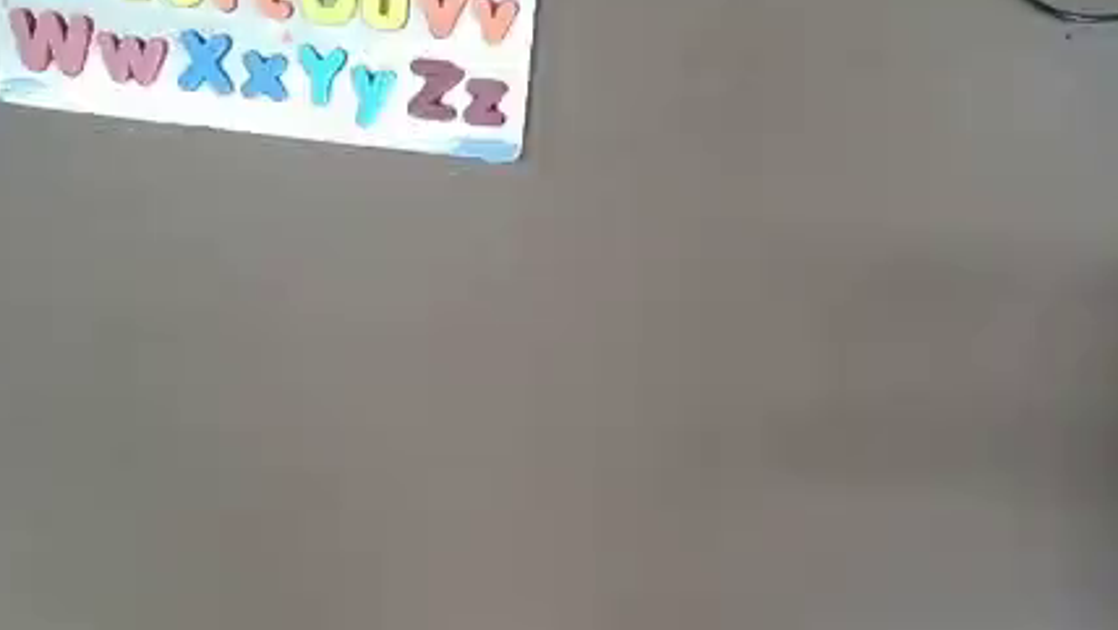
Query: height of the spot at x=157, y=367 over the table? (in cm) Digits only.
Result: 0.0
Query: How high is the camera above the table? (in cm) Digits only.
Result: 60.0
